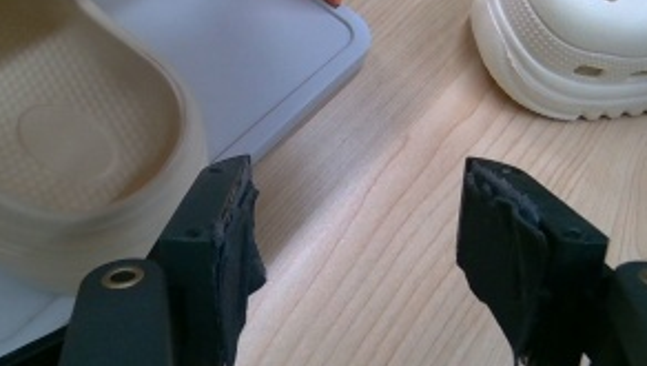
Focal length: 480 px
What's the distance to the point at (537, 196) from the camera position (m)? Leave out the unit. 0.09
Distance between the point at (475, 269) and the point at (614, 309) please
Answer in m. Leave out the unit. 0.03
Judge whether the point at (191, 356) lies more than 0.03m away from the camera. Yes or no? Yes
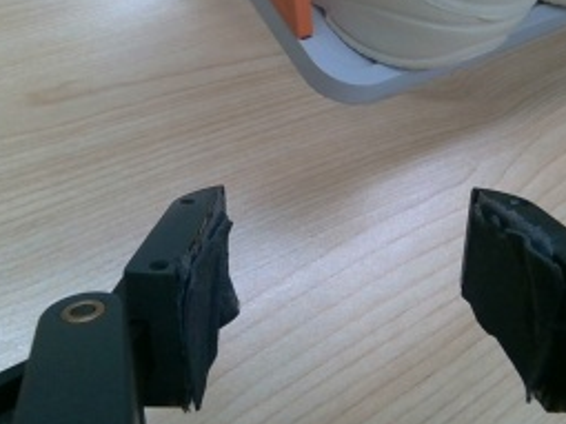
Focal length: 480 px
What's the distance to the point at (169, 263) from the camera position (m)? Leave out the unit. 0.07
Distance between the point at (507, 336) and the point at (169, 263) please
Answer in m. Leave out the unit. 0.06
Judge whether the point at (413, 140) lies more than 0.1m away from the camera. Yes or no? Yes
